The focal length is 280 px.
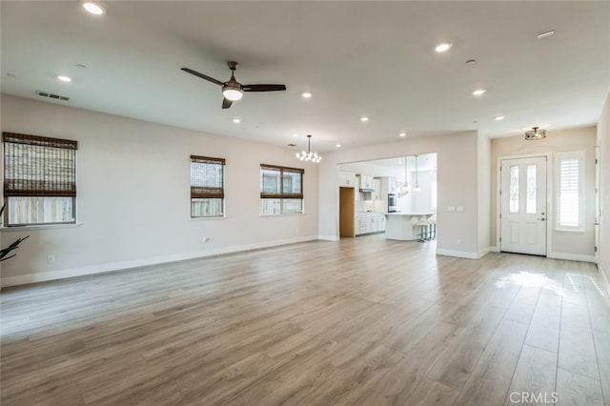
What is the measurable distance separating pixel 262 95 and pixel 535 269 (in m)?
6.28

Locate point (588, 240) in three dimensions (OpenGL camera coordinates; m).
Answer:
(6.38, -0.85, -6.36)

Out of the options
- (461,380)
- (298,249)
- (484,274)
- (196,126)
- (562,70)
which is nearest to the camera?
(461,380)

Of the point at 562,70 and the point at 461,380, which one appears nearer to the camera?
the point at 461,380

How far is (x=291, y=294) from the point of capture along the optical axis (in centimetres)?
421

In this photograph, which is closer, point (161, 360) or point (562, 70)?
point (161, 360)

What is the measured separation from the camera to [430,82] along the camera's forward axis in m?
3.97

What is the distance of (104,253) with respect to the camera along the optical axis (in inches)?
217

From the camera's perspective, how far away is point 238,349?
2.65 m

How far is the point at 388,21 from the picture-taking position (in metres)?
2.63

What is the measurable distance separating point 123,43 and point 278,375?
3662mm

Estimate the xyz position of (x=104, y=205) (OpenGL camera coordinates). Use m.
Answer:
(-3.90, -0.05, -5.50)

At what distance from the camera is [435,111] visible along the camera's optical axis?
5.23 m

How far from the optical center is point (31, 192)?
15.7 ft

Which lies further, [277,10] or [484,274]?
[484,274]

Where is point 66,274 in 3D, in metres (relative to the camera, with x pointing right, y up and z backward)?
(-4.30, -1.28, -5.09)

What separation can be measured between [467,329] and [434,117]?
411 cm

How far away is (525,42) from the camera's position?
295 centimetres

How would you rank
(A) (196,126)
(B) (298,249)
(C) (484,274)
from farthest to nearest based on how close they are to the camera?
(B) (298,249), (A) (196,126), (C) (484,274)

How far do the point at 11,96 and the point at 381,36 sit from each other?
5845mm

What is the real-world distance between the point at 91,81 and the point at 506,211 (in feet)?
30.2

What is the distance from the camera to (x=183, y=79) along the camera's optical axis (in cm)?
396

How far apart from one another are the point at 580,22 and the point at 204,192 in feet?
22.5
